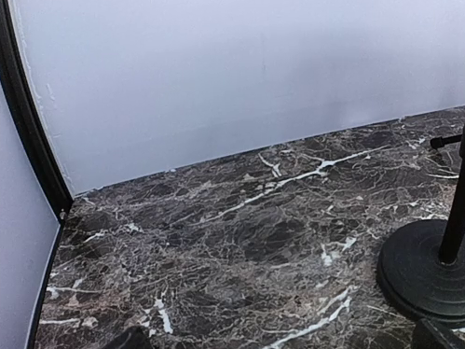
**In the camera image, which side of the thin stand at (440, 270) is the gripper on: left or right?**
left

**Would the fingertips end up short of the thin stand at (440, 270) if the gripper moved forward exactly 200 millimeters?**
no

